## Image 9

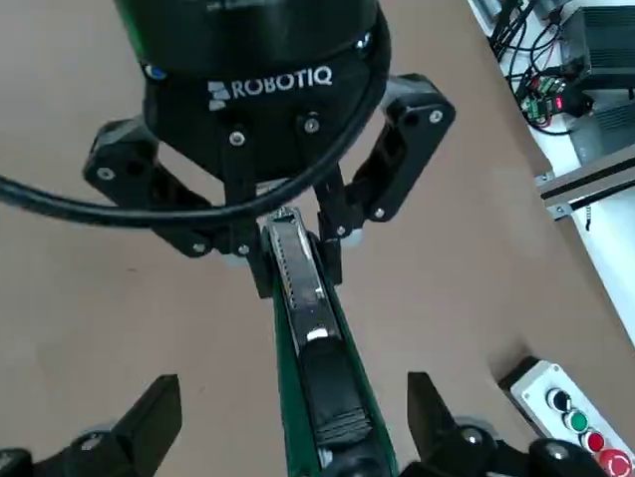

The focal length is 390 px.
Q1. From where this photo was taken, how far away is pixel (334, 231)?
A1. Pixel (334, 231) sits about 15.2 cm away.

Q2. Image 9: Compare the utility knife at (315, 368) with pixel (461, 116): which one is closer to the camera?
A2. I'd say the utility knife at (315, 368).

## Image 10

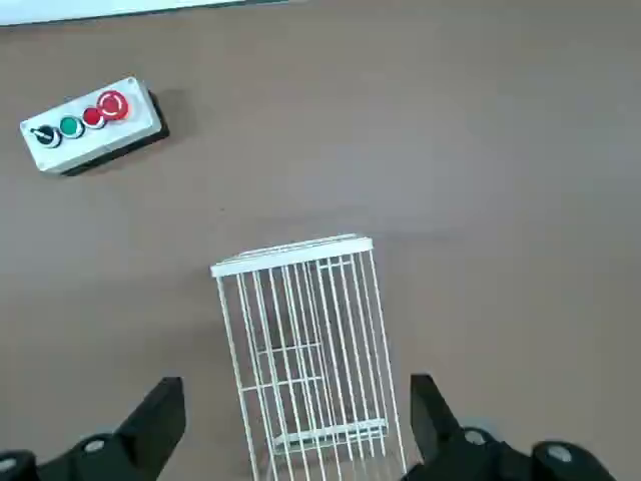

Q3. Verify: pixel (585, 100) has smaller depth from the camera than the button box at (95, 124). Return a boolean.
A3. false

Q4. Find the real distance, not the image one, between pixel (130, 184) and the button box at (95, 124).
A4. It comes to 10.2 cm.

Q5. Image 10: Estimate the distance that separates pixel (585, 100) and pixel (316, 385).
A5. approx 60.5 cm

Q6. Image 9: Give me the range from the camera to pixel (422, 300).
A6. Somewhere near 60.3 cm.

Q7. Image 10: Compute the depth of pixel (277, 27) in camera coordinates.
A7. Its depth is about 58.0 cm.

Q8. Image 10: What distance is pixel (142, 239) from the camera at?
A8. Looks like 59.1 cm.

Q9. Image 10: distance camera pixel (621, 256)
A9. Close to 60.3 cm.

